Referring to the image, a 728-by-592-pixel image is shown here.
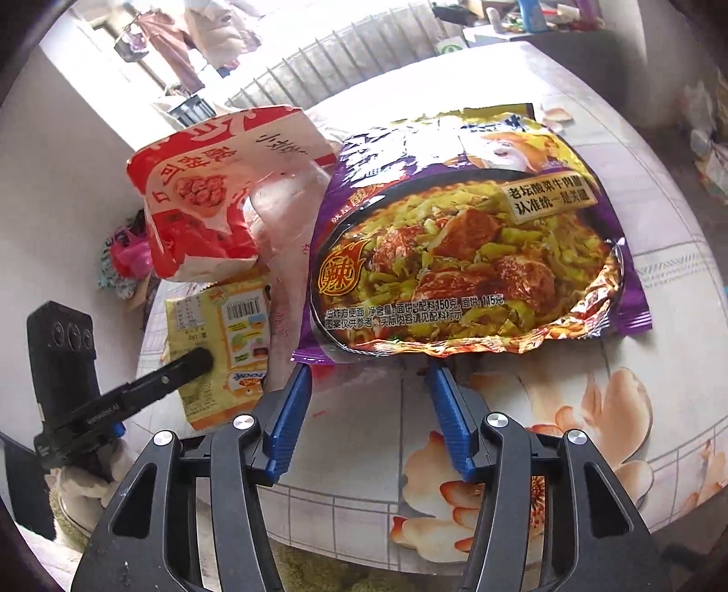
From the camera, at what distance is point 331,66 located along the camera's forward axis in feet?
5.100

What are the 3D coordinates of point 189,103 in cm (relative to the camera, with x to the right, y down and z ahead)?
(-110.1, -117.4, 108.3)

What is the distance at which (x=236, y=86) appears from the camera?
1560 mm

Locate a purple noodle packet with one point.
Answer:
(460, 254)

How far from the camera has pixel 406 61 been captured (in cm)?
152.5

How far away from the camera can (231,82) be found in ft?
4.965

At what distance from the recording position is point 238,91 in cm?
160.7

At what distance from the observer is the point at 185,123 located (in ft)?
3.485

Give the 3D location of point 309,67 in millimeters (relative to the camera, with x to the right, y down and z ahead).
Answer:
(-491, -1780, 1544)

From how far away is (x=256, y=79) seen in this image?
61.20 inches

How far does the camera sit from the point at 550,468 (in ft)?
0.181

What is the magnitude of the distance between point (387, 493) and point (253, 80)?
252.3cm
